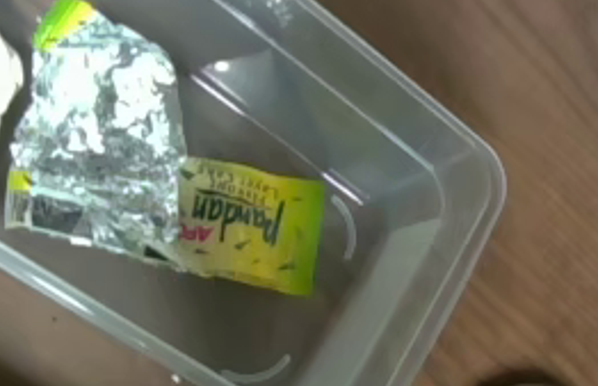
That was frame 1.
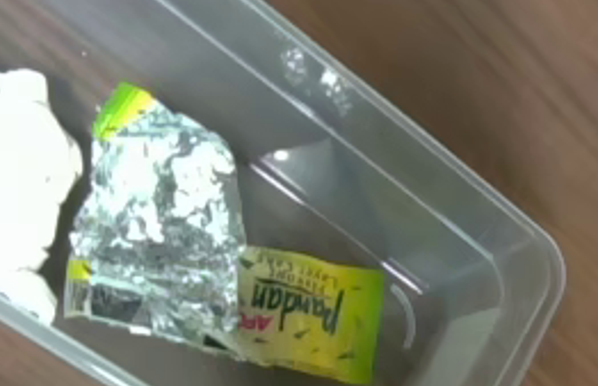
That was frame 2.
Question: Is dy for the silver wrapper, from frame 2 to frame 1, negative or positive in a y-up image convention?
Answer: positive

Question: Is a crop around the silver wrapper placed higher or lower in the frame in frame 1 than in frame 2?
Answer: higher

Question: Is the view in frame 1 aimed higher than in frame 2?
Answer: no

